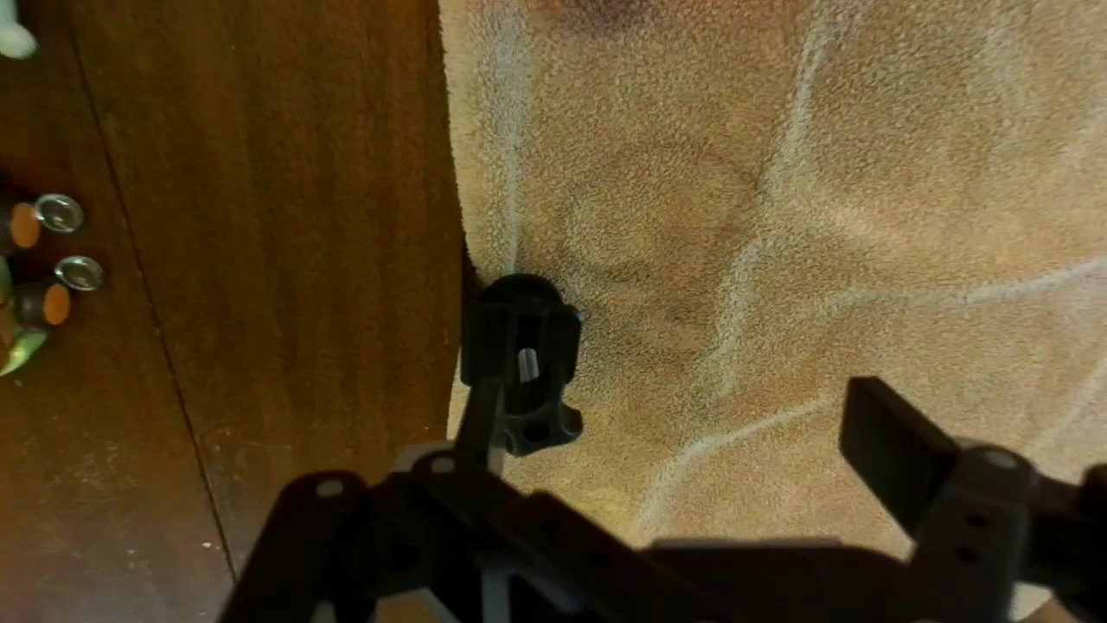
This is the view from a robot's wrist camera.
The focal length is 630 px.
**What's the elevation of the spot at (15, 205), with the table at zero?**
approximately 0.017 m

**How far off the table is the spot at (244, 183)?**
approximately 0.000 m

